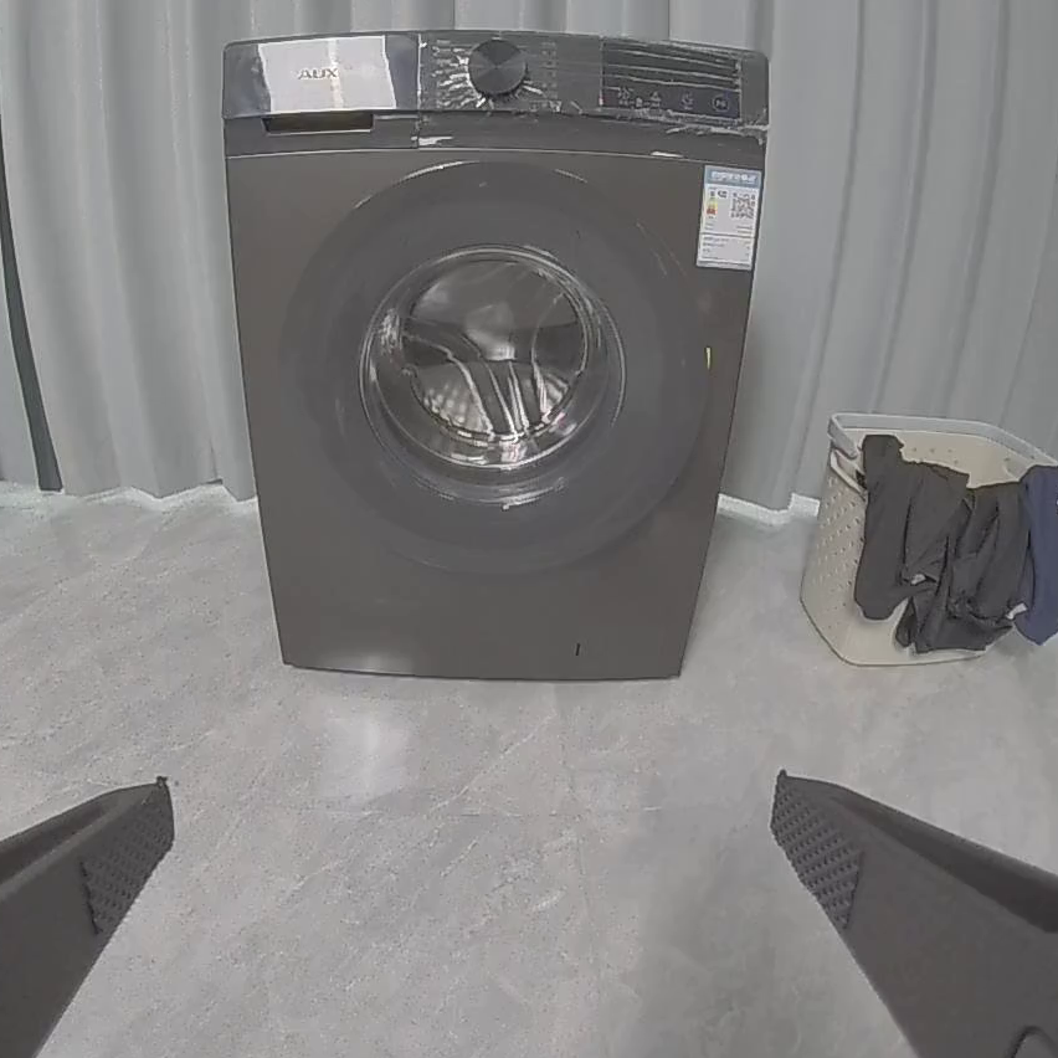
In a selfie-style mirrored version of this photo, is the cream laundry basket @ (976, 450) on the left side? Yes
To blur out the cream laundry basket @ (976, 450) for privacy, which half of the image can stay sharp, right or left? Left
If the navy garment @ (1051, 489) were slid straight up to the top edge of the photo, would it still be in the right half? Yes
